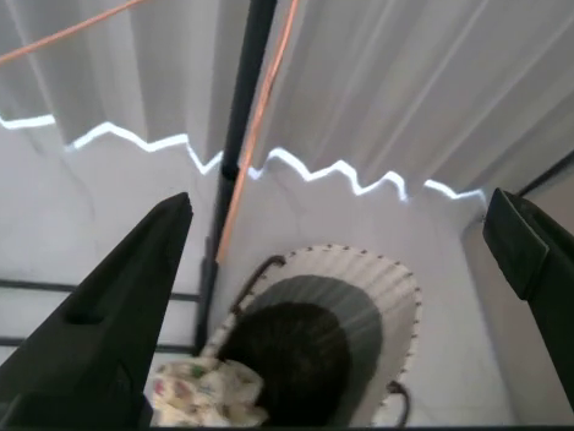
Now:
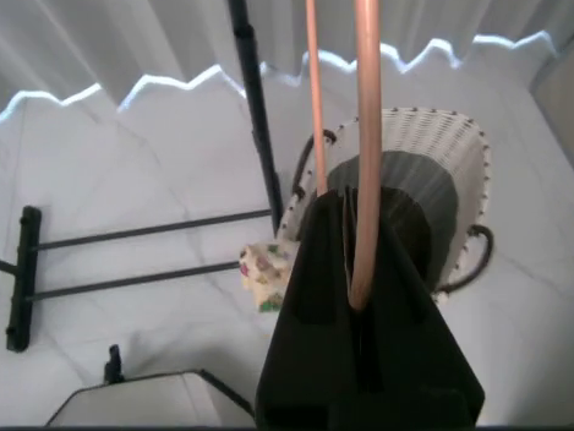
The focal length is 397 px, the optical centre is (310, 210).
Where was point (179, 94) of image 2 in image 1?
[136, 152]
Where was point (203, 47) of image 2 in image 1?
[176, 117]
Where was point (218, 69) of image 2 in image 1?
[184, 139]
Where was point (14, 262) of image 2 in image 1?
out of view
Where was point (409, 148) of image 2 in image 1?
[349, 280]
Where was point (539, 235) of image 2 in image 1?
[445, 380]
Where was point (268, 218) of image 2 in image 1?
[192, 305]
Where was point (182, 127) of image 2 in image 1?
[130, 186]
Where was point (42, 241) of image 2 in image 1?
out of view
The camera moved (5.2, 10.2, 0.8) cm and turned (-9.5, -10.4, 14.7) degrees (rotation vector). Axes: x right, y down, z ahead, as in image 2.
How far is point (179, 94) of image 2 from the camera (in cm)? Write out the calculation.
Match in image 1: (136, 152)
Lens distortion: small
Corrected for the turn = (136, 152) rotated by (9.5, 10.4, -14.7) degrees = (195, 125)
Disparity in y = 125 − 94 = 31 px
Pixels from centre = 125 − 210 = -85 px
Depth = (focal length × move down − pixels from centre × move ahead) ÷ disparity = (397 × 10.2 − (-85) × 0.8) ÷ 31 = (4049.4 − (-68)) ÷ 31 = 4117.4 ÷ 31 = 132.8 cm
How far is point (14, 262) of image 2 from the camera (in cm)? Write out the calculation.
Match in image 1: out of view, so can't triangulate
Depth by eye ≈ 109.9 cm
